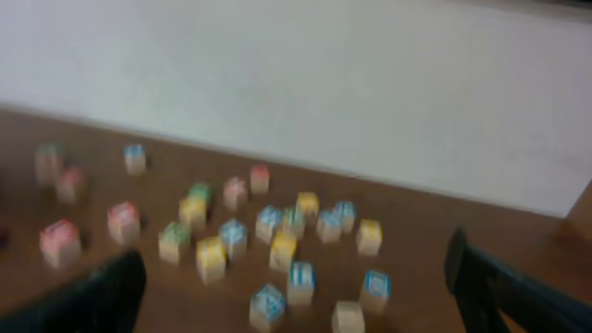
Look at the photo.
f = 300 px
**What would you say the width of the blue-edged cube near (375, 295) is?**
3 cm.

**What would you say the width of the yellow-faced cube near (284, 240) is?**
3 cm.

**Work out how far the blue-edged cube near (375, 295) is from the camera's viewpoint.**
37 cm.

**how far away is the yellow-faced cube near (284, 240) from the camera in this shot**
41 cm.

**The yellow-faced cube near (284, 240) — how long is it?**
5 cm.

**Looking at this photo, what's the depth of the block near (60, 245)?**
36 cm.

